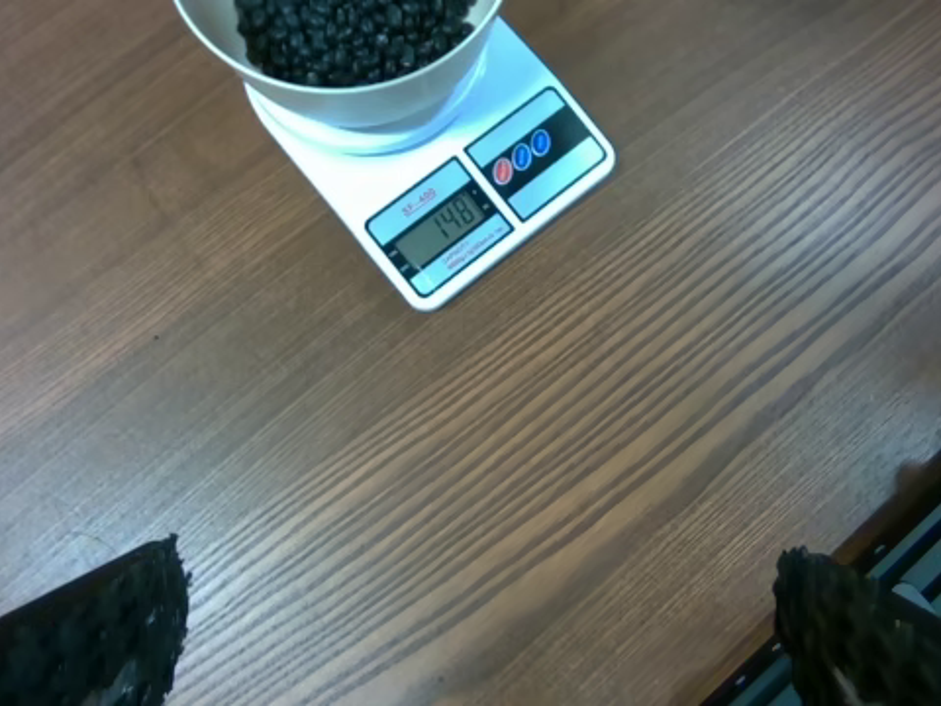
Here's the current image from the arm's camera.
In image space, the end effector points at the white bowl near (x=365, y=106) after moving up.
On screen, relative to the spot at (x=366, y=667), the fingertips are higher.
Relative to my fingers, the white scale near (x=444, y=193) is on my left.
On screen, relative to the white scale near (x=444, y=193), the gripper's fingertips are lower.
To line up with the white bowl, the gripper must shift left.
